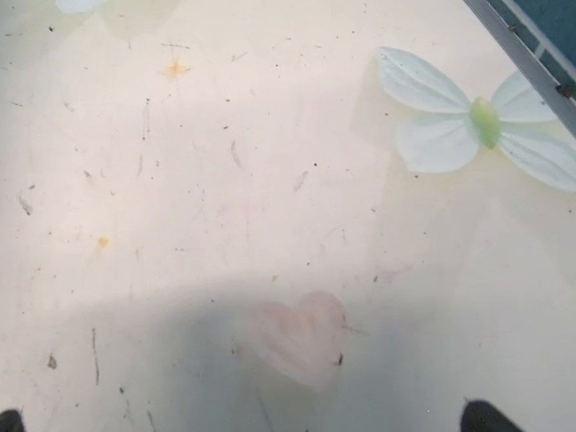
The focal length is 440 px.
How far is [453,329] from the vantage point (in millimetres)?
173

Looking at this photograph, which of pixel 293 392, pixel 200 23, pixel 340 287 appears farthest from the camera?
pixel 200 23

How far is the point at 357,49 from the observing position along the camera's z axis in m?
0.249

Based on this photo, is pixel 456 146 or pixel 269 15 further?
pixel 269 15

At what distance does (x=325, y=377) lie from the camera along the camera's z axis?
0.159 meters

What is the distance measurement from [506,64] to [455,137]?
66mm

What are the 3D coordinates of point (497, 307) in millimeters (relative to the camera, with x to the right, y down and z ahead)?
(77, 31, 179)

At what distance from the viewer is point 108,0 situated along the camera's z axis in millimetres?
255

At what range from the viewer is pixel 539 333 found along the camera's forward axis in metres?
0.176

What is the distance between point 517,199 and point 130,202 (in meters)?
0.169

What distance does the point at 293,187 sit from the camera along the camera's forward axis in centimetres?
19.7

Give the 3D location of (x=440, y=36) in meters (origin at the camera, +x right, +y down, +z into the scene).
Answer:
(0.087, -0.099, 0.261)

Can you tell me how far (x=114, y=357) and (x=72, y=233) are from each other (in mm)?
53

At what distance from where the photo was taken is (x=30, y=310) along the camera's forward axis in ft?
0.518

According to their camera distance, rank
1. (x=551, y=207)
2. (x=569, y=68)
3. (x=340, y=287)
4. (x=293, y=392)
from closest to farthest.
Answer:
(x=293, y=392), (x=340, y=287), (x=551, y=207), (x=569, y=68)

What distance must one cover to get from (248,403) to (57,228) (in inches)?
3.98

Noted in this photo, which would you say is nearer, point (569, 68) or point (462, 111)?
point (462, 111)

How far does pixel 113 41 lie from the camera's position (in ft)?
0.776

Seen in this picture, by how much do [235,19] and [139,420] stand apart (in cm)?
20.6

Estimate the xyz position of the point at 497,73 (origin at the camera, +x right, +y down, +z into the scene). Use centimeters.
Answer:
(11.1, -7.3, 24.7)

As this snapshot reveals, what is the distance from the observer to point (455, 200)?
7.97 inches

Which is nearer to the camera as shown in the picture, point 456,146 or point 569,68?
point 456,146

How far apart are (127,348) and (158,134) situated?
0.311 ft
